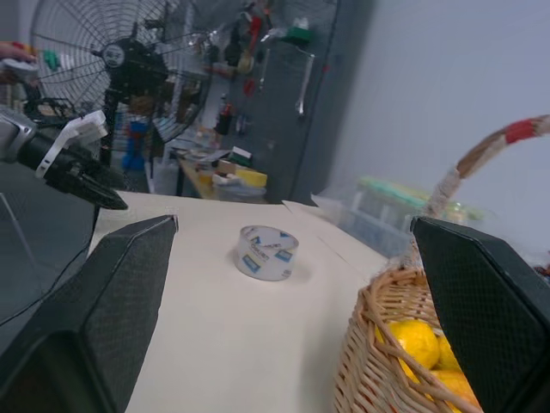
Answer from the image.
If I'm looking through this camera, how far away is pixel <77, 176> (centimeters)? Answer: 43.1 centimeters
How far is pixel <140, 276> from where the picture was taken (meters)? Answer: 0.074 meters
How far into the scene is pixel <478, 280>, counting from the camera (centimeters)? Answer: 7.1 centimeters
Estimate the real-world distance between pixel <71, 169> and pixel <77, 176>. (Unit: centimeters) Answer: 1.1 centimeters
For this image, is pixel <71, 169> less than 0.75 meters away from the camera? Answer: yes
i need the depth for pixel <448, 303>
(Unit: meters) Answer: 0.083 meters
